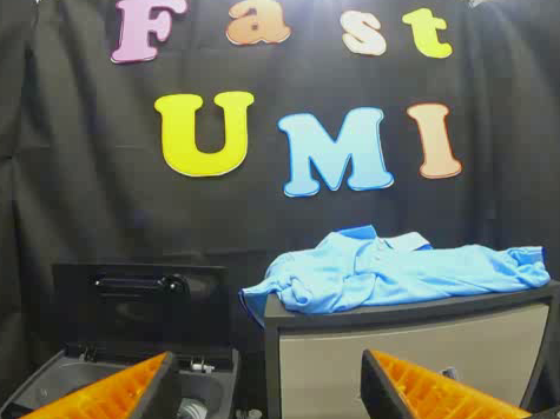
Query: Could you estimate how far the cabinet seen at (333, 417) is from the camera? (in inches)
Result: 15.9 in
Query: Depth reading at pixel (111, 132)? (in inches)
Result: 43.5 in
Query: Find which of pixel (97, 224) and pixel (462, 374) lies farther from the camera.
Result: Pixel (97, 224)
